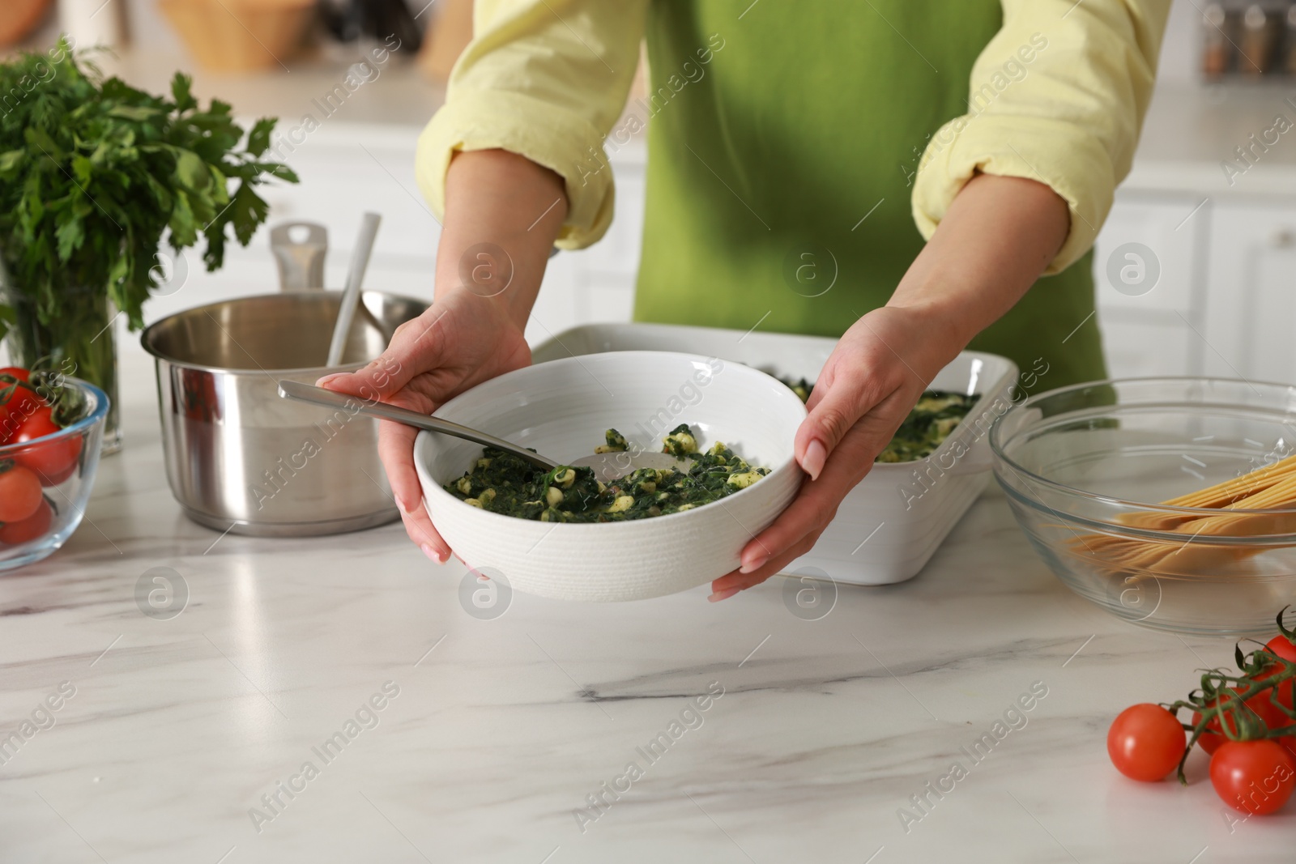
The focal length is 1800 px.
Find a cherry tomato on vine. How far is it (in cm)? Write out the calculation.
Location: (1144, 742)
Edges: (1144, 702), (1146, 781)
Size in pixels = √((1146 − 1144)² + (781 − 702)²) = 79 px
Actual size ≈ 3.6 cm
Depth = focal length × actual size / size in pixels = 1800 × 3.6 / 79 = 82.0 cm
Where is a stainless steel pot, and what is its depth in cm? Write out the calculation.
Location: (261, 427)
Edges: (240, 298), (302, 534)
Size in pixels = √((302 − 240)² + (534 − 298)²) = 244 px
Actual size ≈ 14.0 cm
Depth = focal length × actual size / size in pixels = 1800 × 14.0 / 244 = 103.3 cm
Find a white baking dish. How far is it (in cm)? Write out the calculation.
Location: (889, 491)
Edges: (586, 324), (967, 507)
Size in pixels = √((967 − 586)² + (507 − 324)²) = 423 px
Actual size ≈ 23.1 cm
Depth = focal length × actual size / size in pixels = 1800 × 23.1 / 423 = 98.3 cm
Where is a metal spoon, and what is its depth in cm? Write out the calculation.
Location: (446, 427)
Edges: (279, 389), (684, 470)
Size in pixels = √((684 − 279)² + (470 − 389)²) = 413 px
Actual size ≈ 21.0 cm
Depth = focal length × actual size / size in pixels = 1800 × 21.0 / 413 = 91.5 cm
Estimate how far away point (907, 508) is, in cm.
94.8
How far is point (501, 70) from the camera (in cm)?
110.9
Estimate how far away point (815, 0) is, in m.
1.216
